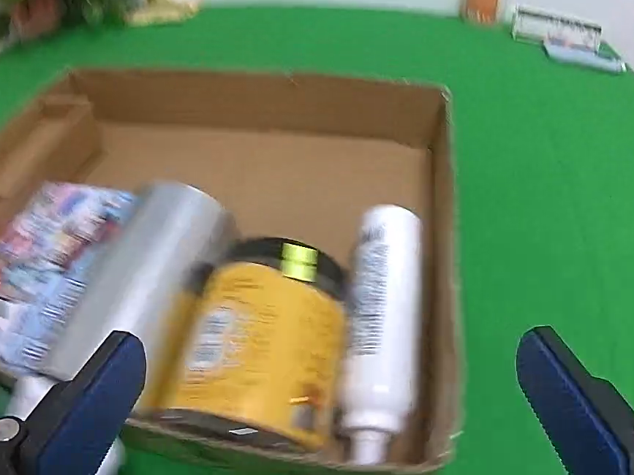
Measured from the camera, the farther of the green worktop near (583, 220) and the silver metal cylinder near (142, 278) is the green worktop.
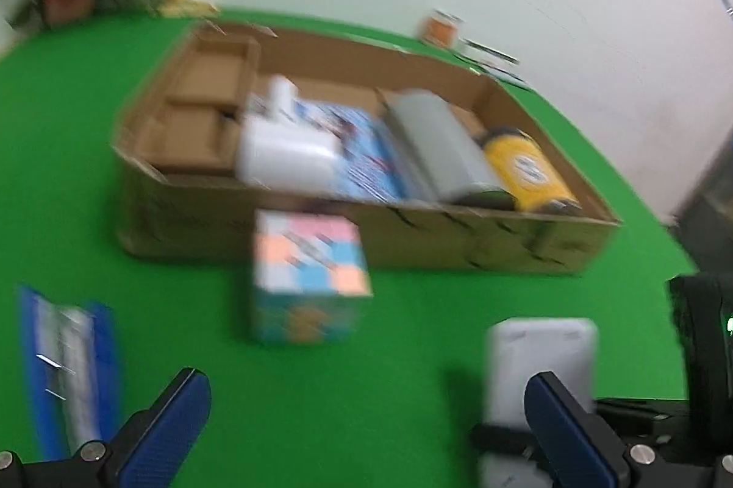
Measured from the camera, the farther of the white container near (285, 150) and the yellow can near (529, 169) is the yellow can.
